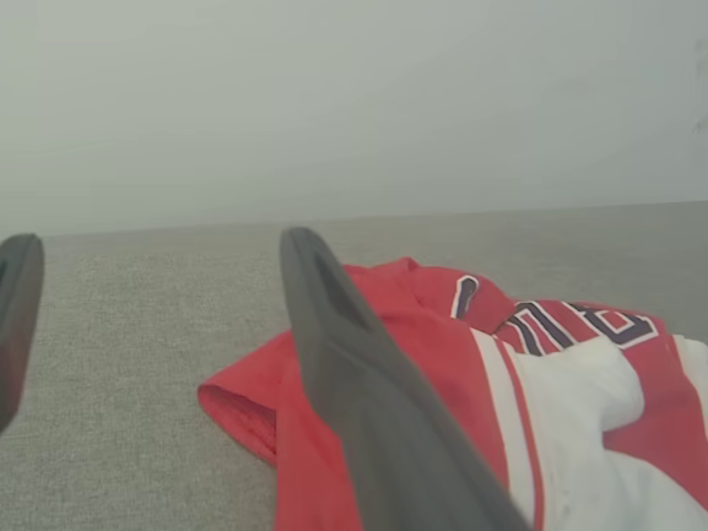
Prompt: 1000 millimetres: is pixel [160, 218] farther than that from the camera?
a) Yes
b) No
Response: b

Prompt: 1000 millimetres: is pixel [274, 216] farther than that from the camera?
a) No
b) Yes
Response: a

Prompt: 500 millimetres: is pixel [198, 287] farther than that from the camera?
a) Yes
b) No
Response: b

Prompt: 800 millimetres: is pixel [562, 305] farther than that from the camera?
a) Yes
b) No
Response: b

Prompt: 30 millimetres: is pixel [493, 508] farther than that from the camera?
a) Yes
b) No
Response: a

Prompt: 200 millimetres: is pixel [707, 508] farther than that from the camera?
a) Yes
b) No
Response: a

